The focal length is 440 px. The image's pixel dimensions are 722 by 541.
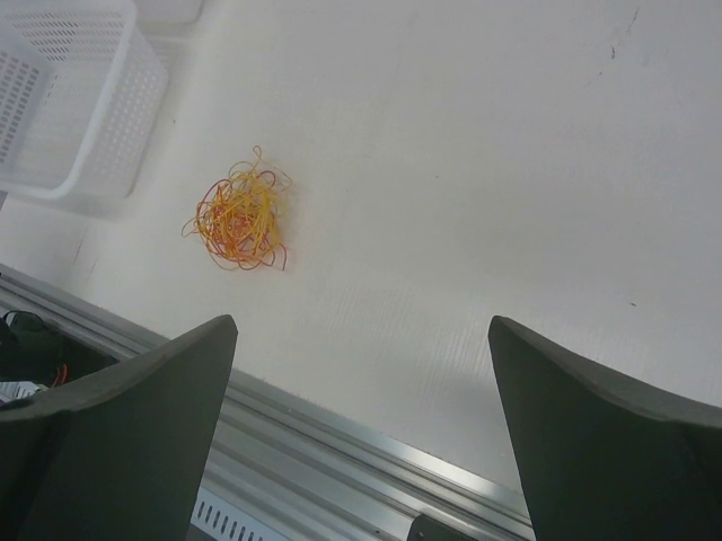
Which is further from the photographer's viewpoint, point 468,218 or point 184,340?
point 468,218

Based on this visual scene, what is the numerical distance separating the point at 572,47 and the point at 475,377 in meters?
0.335

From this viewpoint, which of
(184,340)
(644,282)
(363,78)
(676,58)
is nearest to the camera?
(184,340)

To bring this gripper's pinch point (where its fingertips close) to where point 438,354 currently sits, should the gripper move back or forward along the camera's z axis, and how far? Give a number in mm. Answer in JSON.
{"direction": "forward", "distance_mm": 265}

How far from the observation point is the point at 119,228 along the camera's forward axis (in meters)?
0.593

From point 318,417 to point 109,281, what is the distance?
0.349 meters

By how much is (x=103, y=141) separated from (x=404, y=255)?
0.383m

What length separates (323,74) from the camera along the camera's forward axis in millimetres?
525

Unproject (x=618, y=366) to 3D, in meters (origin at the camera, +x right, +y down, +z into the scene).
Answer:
(0.213, 0.075, 0.362)

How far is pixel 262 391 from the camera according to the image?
47.3cm

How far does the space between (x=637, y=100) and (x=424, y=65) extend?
8.39 inches

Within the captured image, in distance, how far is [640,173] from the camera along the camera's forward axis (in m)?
0.386

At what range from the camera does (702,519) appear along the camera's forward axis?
0.060 meters

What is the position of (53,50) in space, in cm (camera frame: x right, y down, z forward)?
(-48.7, -35.7, 68.7)

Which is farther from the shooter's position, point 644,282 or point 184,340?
point 644,282

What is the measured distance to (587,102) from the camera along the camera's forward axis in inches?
16.28

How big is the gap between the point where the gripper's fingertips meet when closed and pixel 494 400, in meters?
0.284

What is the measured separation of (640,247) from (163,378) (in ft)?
1.305

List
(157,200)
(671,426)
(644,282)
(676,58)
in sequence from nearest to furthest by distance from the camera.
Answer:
1. (671,426)
2. (644,282)
3. (676,58)
4. (157,200)

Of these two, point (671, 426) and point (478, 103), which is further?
point (478, 103)

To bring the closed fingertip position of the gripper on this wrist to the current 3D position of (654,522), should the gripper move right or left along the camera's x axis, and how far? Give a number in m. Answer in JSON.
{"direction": "right", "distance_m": 0.047}

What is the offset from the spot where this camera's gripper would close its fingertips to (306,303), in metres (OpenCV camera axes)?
(-0.059, 0.012, 0.323)

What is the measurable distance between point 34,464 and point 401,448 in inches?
15.15

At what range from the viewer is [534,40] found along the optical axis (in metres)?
0.444

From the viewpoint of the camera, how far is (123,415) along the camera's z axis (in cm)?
8.2

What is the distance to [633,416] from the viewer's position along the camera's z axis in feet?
0.232

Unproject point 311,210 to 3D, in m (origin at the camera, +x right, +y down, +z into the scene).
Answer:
(-0.056, -0.074, 0.492)
